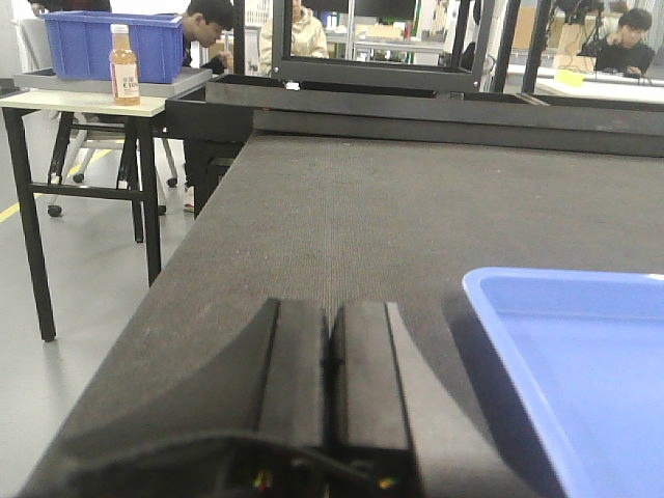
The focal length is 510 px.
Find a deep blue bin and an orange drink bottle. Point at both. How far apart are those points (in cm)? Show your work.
Deep blue bin: pixel (109, 47), depth ≈ 131.0 cm
Orange drink bottle: pixel (126, 64), depth ≈ 124.5 cm
Offset in the image plane ≈ 9.3 cm
Depth offset = 131.0 - 124.5 = 6.5 cm
Total distance = sqrt(offset in the image plane^2 + depth offset^2) = sqrt(9.3^2 + 6.5^2) = 11.3 cm
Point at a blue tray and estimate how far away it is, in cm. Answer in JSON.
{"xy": [581, 363], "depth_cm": 37.3}
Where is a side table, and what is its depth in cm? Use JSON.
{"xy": [84, 102], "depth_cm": 129.3}
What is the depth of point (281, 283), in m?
0.45
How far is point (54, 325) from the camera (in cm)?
164.0
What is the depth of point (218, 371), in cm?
8.5
